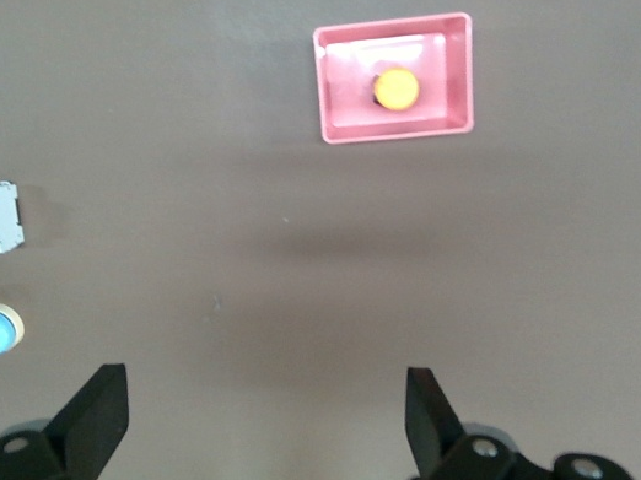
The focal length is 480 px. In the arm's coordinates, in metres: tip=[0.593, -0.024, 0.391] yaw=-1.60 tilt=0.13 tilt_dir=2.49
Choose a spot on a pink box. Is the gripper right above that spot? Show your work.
Pink box: pixel (431, 46)
Going straight down, the gripper lands at: (315, 183)
Offset right in the picture ≈ 0.125 m
Offset up in the picture ≈ 0.150 m
Picture right, in the arm's axes = (cos(yaw), sin(yaw)) = (cos(-1.60), sin(-1.60)) = (-0.029, -1.000)
Picture up, in the arm's axes = (-sin(yaw), cos(yaw)) = (1.000, -0.029)
Move = offset right × picture right + offset up × picture up = 0.125 × (-0.029, -1.000) + 0.150 × (1.000, -0.029) = (0.146, -0.129) m
Goal = tip + move = (0.593, -0.024) + (0.146, -0.129) = (0.739, -0.153) m
Length of the move = √(0.146² + (-0.129)²) = 0.195 m
Lined up (within 0.02 m)? 0.195 ≥ 0.02, so no
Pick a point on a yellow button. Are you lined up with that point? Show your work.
Yellow button: pixel (396, 89)
Going straight down, the gripper lands at: (315, 183)
Offset right in the picture ≈ 0.078 m
Offset up in the picture ≈ 0.103 m
Picture right, in the arm's axes = (cos(yaw), sin(yaw)) = (cos(-1.60), sin(-1.60)) = (-0.029, -1.000)
Picture up, in the arm's axes = (-sin(yaw), cos(yaw)) = (1.000, -0.029)
Move = offset right × picture right + offset up × picture up = 0.078 × (-0.029, -1.000) + 0.103 × (1.000, -0.029) = (0.101, -0.081) m
Goal = tip + move = (0.593, -0.024) + (0.101, -0.081) = (0.694, -0.105) m
Length of the move = √(0.101² + (-0.081)²) = 0.129 m
Lined up (within 0.02 m)? 0.129 ≥ 0.02, so no
